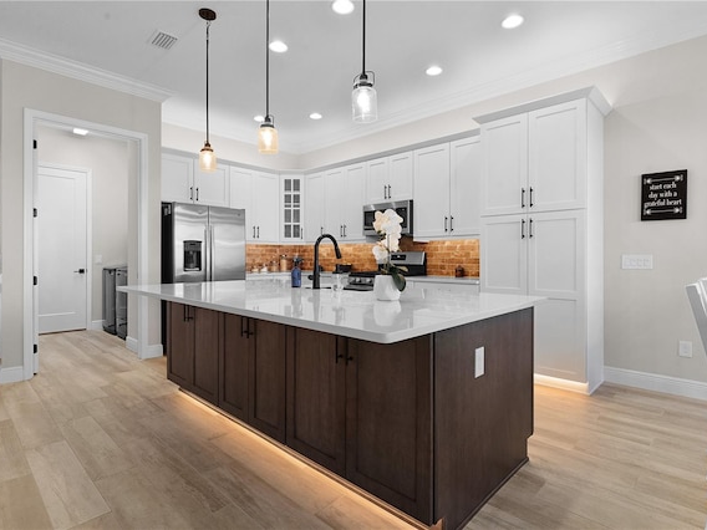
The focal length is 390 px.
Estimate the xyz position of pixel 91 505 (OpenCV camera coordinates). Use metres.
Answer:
(-1.22, 1.12, 1.86)

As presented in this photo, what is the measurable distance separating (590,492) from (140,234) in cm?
477

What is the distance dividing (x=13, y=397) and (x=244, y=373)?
7.70 ft

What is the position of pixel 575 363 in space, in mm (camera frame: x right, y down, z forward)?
(1900, 846, 3339)

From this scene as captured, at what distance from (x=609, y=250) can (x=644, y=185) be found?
618 millimetres

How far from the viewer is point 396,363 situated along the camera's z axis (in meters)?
1.59

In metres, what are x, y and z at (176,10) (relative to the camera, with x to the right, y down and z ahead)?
(-1.39, -2.00, 3.12)

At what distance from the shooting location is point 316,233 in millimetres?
6258

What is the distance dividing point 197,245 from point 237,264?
1.95 feet

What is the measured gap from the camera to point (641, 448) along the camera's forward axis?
233 centimetres

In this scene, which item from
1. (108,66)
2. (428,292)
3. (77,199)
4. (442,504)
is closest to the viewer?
(442,504)

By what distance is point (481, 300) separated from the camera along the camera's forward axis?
6.86ft

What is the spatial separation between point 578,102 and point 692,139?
37.5 inches

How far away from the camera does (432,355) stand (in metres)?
1.48

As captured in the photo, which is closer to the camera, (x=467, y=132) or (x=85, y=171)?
(x=467, y=132)

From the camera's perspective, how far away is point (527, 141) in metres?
3.58

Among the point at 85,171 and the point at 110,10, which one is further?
the point at 85,171

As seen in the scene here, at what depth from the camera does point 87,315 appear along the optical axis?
6178 millimetres

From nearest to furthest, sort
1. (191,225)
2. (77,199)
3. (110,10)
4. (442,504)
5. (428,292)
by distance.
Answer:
(442,504) → (428,292) → (110,10) → (191,225) → (77,199)

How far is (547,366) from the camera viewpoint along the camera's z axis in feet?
11.6

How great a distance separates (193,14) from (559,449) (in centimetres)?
408

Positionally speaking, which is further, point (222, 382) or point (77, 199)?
point (77, 199)

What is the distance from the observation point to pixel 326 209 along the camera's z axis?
6.04 meters
